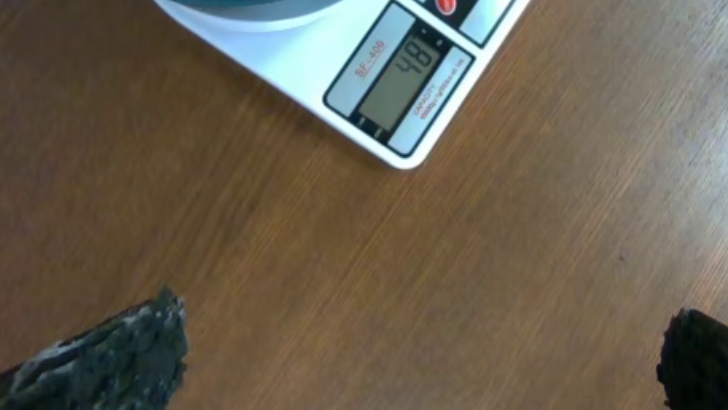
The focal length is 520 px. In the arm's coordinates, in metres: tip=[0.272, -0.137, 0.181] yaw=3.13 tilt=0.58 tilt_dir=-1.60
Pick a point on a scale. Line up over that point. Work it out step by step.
Scale: at (379, 64)
Going straight down, the gripper lands at: (425, 256)
Offset right in the picture ~ -0.026 m
Offset up in the picture ~ 0.102 m
Picture right, in the arm's axes = (cos(yaw), sin(yaw)) = (cos(3.13), sin(3.13)) = (-1.000, 0.012)
Picture up, in the arm's axes = (-sin(yaw), cos(yaw)) = (-0.012, -1.000)
Move = offset right * picture right + offset up * picture up = -0.026 * (-1.000, 0.012) + 0.102 * (-0.012, -1.000) = (0.025, -0.102) m
Target = tip + move = (0.272, -0.137) + (0.025, -0.102) = (0.297, -0.239) m
Distance to move = sqrt(0.025**2 + (-0.102)**2) = 0.105 m
Lined up before moving (within 0.02 m)? 0.105 >= 0.02, so no
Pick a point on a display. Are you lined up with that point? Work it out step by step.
Display: at (411, 64)
Going straight down, the gripper lands at: (425, 256)
Offset right in the picture ~ -0.009 m
Offset up in the picture ~ 0.103 m
Picture right, in the arm's axes = (cos(yaw), sin(yaw)) = (cos(3.13), sin(3.13)) = (-1.000, 0.012)
Picture up, in the arm's axes = (-sin(yaw), cos(yaw)) = (-0.012, -1.000)
Move = offset right * picture right + offset up * picture up = -0.009 * (-1.000, 0.012) + 0.103 * (-0.012, -1.000) = (0.008, -0.103) m
Target = tip + move = (0.272, -0.137) + (0.008, -0.103) = (0.280, -0.240) m
Distance to move = sqrt(0.008**2 + (-0.103)**2) = 0.103 m
Lined up (within 0.02 m)? 0.103 >= 0.02, so no
